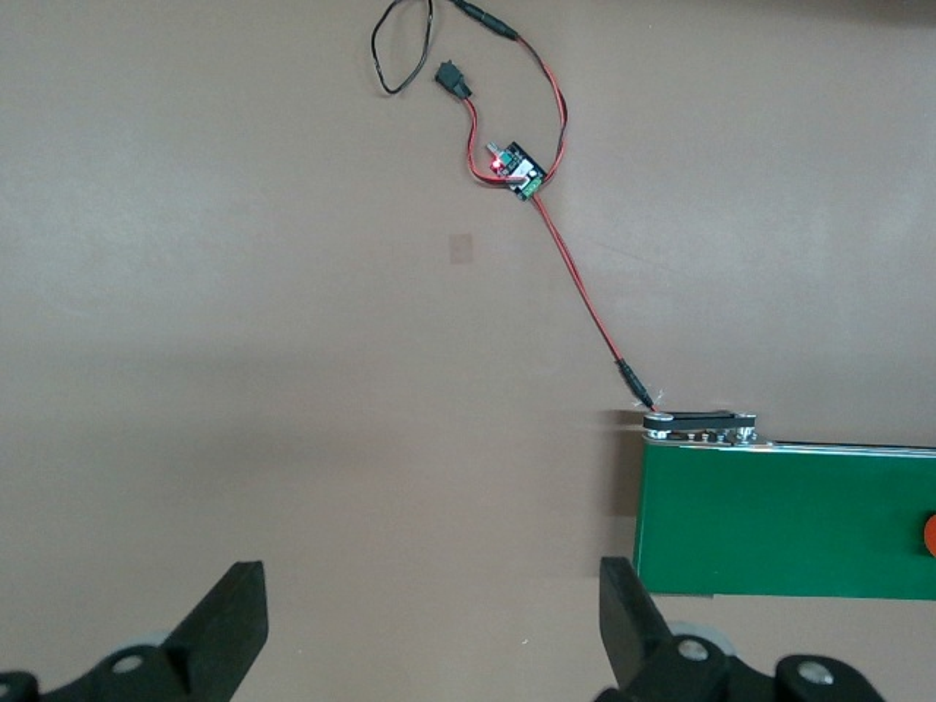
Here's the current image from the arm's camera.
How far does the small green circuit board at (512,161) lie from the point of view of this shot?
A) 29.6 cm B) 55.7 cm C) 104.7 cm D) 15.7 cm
B) 55.7 cm
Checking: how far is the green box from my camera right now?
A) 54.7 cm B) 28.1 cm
A) 54.7 cm
